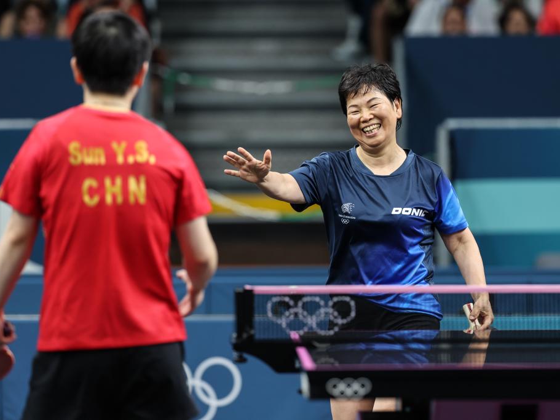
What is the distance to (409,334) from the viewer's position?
6.32 metres

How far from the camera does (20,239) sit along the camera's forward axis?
16.4ft

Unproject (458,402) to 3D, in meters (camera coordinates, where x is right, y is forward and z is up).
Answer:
(0.68, 7.19, -0.73)

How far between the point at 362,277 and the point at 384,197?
0.31m

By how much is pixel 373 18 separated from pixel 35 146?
44.1 ft

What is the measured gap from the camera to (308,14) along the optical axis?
1994cm

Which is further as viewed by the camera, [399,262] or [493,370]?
[399,262]

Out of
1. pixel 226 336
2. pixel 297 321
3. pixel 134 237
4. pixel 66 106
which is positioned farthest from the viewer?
pixel 66 106

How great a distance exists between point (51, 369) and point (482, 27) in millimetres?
13285

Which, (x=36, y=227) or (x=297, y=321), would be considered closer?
(x=36, y=227)

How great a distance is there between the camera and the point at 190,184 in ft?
16.8

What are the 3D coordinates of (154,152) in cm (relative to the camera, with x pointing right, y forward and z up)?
(-33, 501, 15)

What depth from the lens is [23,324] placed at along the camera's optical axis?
1004 centimetres

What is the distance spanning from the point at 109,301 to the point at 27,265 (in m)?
7.40

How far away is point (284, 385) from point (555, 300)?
178 centimetres

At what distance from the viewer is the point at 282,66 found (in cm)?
1881

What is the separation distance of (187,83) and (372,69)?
37.1 feet

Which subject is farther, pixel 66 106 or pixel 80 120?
pixel 66 106

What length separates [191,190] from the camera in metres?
5.11

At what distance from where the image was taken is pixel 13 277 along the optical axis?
5041mm

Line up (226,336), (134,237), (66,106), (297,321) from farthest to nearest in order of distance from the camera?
1. (66,106)
2. (226,336)
3. (297,321)
4. (134,237)

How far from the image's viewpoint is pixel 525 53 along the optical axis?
47.8 ft

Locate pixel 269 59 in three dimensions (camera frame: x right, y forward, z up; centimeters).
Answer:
(-10, 1894, 151)
